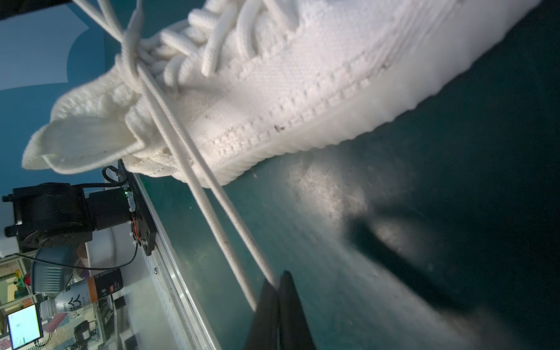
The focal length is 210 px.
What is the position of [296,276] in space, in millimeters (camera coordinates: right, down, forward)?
(11, 62, 142)

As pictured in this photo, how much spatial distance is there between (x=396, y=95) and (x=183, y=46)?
3.48 inches

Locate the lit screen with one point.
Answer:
(24, 327)

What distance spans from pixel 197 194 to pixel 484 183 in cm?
10.9

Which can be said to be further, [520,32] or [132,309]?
[132,309]

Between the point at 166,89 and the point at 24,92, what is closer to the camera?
the point at 166,89

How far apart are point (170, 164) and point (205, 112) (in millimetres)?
55

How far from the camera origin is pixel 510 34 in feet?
0.208

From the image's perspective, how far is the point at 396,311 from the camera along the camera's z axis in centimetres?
10.2

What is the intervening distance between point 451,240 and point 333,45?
80 millimetres

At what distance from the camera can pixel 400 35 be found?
58mm

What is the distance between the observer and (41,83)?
1.452 ft

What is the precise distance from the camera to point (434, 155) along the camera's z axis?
8.2 centimetres

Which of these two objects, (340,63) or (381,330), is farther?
(381,330)

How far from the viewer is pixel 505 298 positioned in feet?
0.251

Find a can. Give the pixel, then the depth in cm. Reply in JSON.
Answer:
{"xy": [74, 296], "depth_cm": 56.1}

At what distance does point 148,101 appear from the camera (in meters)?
0.090

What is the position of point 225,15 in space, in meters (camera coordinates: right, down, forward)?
(-0.022, -0.061, 0.082)

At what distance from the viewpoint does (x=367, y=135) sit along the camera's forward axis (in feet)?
0.317
